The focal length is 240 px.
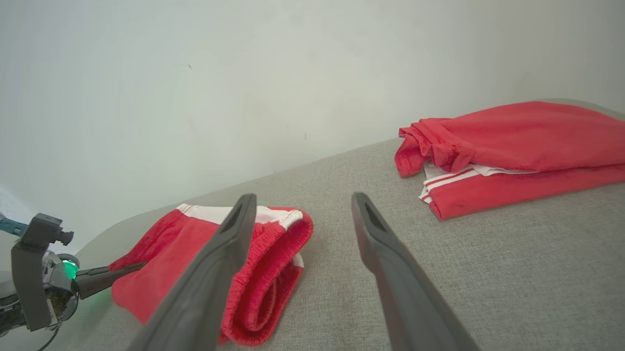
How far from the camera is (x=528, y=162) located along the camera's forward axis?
202mm

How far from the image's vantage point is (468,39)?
1.401 feet

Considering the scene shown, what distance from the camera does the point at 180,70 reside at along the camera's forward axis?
51.5 centimetres

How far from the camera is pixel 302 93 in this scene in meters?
0.514

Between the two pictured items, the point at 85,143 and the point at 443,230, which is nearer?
the point at 443,230

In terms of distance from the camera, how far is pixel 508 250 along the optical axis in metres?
0.176

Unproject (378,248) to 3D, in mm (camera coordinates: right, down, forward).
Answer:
(21, 18, 80)

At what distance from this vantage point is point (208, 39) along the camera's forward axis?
477 mm

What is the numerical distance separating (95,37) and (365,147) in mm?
630

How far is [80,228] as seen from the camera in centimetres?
82.9

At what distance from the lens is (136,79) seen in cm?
53.5

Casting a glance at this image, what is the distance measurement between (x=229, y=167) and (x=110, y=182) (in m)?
0.392

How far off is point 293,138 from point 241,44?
0.215 m

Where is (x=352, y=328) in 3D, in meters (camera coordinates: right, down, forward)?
(0.028, 0.098, 0.175)

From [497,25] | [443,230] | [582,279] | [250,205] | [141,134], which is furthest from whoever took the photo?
[141,134]

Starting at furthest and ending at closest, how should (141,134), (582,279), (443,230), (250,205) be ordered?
(141,134), (443,230), (582,279), (250,205)

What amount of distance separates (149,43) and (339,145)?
462 millimetres

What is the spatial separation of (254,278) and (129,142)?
2.156ft

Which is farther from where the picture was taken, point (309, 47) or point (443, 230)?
point (309, 47)

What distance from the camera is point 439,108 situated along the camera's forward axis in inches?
19.63

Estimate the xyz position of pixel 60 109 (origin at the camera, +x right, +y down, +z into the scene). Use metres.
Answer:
(-0.661, -0.222, 0.593)

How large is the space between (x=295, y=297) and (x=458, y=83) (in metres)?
0.504
